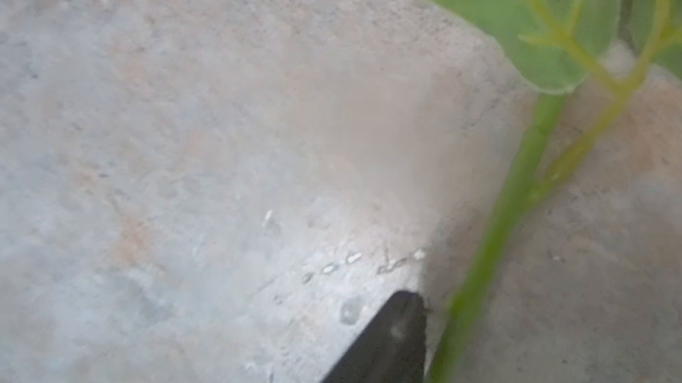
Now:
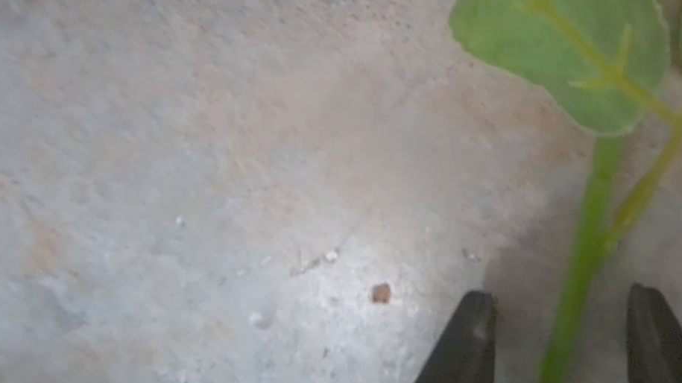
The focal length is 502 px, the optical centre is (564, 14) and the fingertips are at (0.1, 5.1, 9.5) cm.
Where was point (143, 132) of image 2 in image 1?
[233, 129]
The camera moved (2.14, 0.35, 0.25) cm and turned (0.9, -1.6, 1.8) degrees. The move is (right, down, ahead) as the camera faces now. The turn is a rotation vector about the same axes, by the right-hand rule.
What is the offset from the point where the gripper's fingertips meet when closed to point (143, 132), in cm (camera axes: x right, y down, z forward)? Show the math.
Match in image 1: (233, 129)
Lens distortion: small
With the camera's turn undone = (233, 129) rotated by (-0.9, 1.6, -1.8) degrees = (255, 145)
Parallax in x = 255 - 143 = 112 px
Pixels from centre = 255 - 564 = -309 px
Depth = (focal length * move right - pixels from centre * move ahead) / parallax = (502 * 2.14 - (-309) * 0.25) / 112 = (1074.28 - (-77.25)) / 112 = 1151.53 / 112 = 10.3 cm
Right of the camera ~ -8.7 cm
Down from the camera ~ 2.2 cm
Offset = (right, down, depth) - fingertips = (-8.7, 2.2, 10.3) - (0.1, 5.1, 9.5) = (-8.8, -2.9, 0.8) cm
If I closed now, would that point be between the fingertips? no
